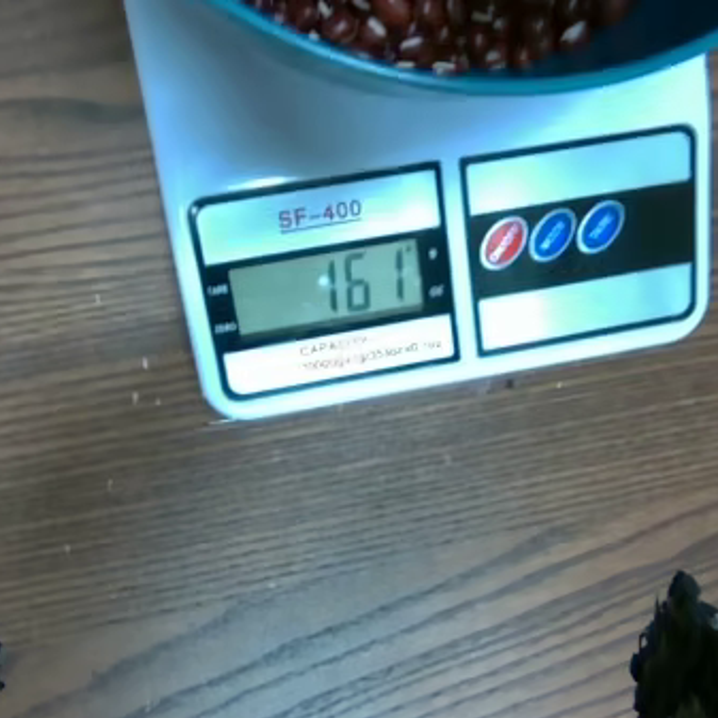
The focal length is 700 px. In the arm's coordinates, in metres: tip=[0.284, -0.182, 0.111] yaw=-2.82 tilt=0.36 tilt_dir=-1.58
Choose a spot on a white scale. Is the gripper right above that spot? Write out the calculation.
White scale: pixel (584, 299)
Spot straight below the gripper: (284, 448)
Error right in the image ≈ 0.086 m
Error up in the image ≈ 0.047 m
Image right, in the arm's axes = (cos(yaw), sin(yaw)) = (cos(-2.82), sin(-2.82)) = (-0.949, -0.316)
Image up, in the arm's axes = (-sin(yaw), cos(yaw)) = (0.316, -0.949)
Move = error right × image right + error up × image up = 0.086 × (-0.949, -0.316) + 0.047 × (0.316, -0.949) = (-0.067, -0.072) m
New position = tip + move = (0.284, -0.182) + (-0.067, -0.072) = (0.217, -0.254) m
Distance to move = √((-0.067)² + (-0.072)²) = 0.098 m
Lined up (within 0.02 m)? 0.098 ≥ 0.02, so no
